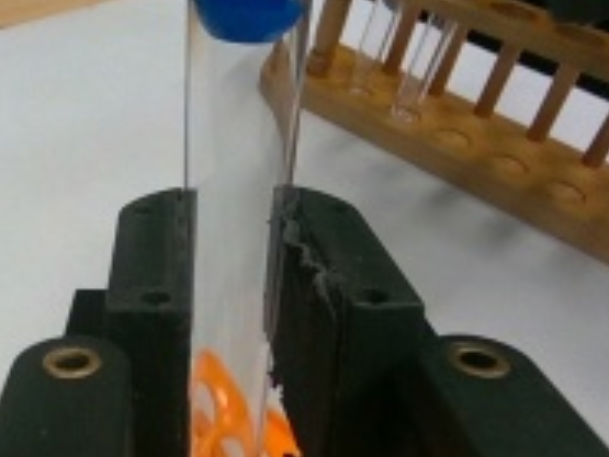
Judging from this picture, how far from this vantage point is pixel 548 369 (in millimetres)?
298

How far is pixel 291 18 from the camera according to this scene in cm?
6.9

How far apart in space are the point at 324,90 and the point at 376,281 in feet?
1.11

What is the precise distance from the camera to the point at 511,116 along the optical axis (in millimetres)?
458

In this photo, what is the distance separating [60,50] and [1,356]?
0.773 ft

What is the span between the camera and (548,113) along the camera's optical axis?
0.41m

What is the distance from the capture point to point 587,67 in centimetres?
33.6

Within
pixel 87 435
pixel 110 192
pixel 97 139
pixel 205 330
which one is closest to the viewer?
pixel 87 435

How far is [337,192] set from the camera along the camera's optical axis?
0.36m

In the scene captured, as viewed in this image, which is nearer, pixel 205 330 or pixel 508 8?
pixel 205 330

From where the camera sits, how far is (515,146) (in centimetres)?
40.4

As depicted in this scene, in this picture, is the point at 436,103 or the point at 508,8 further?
the point at 436,103

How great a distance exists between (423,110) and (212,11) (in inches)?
14.17

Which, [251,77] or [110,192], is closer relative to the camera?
[251,77]

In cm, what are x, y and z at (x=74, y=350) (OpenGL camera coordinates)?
(-2.4, -1.3, -7.1)

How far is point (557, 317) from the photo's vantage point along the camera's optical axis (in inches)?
12.81

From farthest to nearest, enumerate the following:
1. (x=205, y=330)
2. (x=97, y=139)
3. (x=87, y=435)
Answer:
(x=97, y=139)
(x=205, y=330)
(x=87, y=435)

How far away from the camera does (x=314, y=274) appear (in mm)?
85

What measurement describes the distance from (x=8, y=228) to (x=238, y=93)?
24.0cm

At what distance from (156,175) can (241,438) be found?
0.841 feet

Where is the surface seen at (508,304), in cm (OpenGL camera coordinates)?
(8.4, -3.2, -32.4)

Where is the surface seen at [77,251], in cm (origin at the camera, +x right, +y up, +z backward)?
(-9.2, -0.9, -28.1)

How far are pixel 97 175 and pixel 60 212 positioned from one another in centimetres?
3.2
